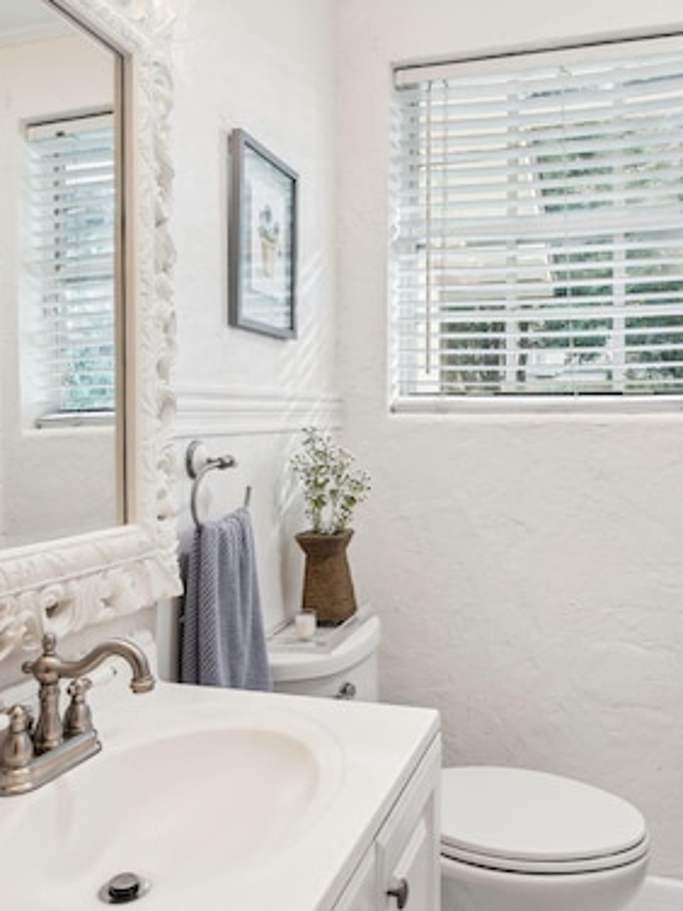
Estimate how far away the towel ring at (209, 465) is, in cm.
143.4
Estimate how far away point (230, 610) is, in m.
1.390
